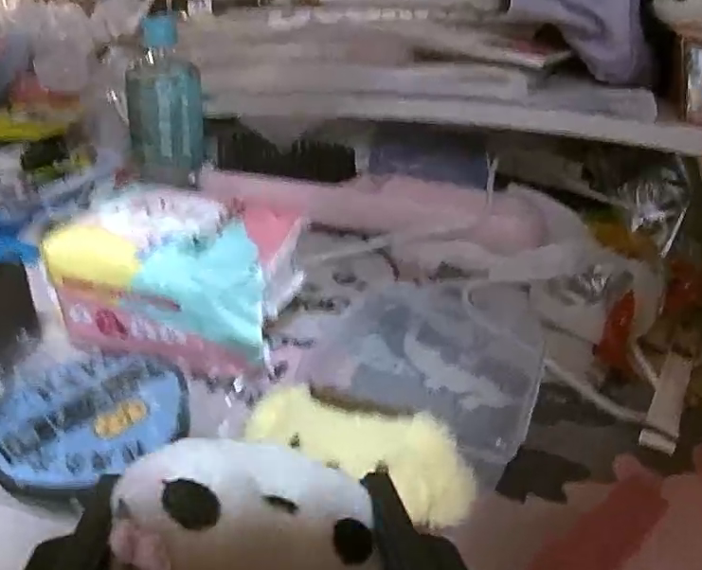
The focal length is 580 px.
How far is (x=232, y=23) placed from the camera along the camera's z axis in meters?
0.385

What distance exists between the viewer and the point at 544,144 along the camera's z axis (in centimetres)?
38.1

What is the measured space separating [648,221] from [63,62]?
18.62 inches

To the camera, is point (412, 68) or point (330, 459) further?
point (412, 68)

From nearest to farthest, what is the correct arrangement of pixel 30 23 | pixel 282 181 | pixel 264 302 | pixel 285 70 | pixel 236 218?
1. pixel 264 302
2. pixel 236 218
3. pixel 282 181
4. pixel 285 70
5. pixel 30 23

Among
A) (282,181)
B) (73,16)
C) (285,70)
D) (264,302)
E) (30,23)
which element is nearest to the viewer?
(264,302)

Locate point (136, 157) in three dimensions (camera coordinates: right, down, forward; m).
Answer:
(-0.148, -0.093, 0.385)

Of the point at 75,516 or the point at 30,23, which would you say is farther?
the point at 30,23

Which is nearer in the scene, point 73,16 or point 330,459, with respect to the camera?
point 330,459

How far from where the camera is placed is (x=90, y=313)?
19.6 centimetres

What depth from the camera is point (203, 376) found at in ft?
0.671

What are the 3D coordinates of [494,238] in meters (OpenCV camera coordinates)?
(0.075, -0.025, 0.298)

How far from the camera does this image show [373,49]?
1.134 ft

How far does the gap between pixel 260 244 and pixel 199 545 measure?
4.42 inches

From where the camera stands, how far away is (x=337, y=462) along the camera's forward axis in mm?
149

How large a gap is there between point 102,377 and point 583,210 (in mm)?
294

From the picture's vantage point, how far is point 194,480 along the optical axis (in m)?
0.099

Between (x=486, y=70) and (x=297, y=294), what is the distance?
0.553 feet

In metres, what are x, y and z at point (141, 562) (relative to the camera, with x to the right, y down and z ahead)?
(-0.035, 0.049, 0.088)

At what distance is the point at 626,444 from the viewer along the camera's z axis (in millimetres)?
196

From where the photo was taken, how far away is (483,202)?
0.307 meters

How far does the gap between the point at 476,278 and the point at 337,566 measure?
0.208m

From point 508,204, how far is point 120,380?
222mm
